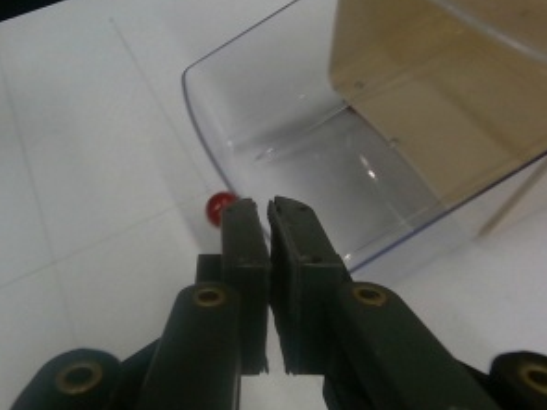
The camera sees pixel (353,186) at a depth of 22.5 centimeters.
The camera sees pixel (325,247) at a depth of 8.2 centimeters.
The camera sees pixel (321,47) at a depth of 23.5 centimeters.
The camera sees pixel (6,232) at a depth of 21.2 centimeters.
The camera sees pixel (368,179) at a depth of 22.7 centimeters.
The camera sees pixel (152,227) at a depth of 21.4 centimeters.
